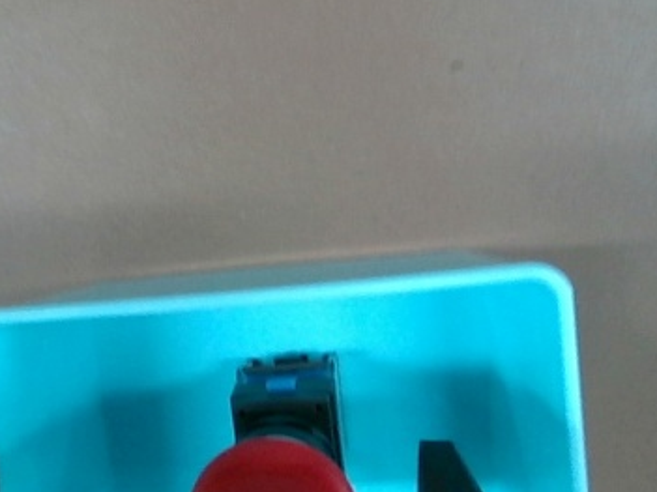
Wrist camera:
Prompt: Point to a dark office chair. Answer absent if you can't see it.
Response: absent

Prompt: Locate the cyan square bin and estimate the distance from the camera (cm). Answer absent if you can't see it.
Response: [551, 348], 17.2 centimeters

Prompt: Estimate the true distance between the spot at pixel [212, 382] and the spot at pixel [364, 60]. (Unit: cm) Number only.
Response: 11.5

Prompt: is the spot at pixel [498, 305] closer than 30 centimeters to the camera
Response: Yes.

